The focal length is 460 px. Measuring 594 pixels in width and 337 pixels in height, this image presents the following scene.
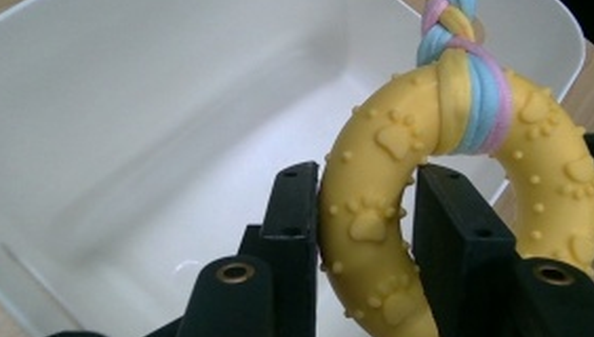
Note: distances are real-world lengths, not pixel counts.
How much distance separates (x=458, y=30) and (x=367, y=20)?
8.99 inches

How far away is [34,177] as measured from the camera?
0.782 ft

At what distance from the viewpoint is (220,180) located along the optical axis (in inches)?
12.31

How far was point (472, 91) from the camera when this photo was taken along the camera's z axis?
8.7 cm

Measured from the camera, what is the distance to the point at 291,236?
0.244ft

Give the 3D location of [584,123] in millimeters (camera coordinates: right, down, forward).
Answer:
(250, -40, 383)

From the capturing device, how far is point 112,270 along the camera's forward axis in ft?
0.915

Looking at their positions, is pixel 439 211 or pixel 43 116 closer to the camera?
pixel 439 211

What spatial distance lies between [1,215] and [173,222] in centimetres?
9.9

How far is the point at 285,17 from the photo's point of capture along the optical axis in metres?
0.324

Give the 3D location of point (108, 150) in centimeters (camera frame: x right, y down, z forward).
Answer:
(-11.1, -1.0, 27.6)

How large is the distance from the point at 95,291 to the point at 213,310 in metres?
0.238

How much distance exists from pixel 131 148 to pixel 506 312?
260mm

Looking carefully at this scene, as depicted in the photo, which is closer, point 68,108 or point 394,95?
point 394,95

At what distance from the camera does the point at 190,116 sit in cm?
31.5

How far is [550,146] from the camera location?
0.285ft
